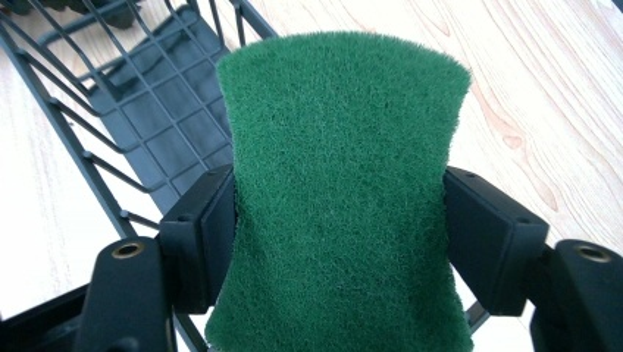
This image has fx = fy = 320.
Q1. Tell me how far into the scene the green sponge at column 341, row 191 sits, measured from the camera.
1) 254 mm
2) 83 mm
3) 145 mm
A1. 2)

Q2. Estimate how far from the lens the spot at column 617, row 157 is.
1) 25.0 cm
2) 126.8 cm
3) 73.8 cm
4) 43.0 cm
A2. 1)

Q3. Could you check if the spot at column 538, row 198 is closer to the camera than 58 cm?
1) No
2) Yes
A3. 2)

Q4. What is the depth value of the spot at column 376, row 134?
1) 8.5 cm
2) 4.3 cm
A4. 1)

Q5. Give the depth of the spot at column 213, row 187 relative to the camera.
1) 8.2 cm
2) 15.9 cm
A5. 1)

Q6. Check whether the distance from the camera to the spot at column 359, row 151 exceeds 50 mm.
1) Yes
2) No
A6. 1)

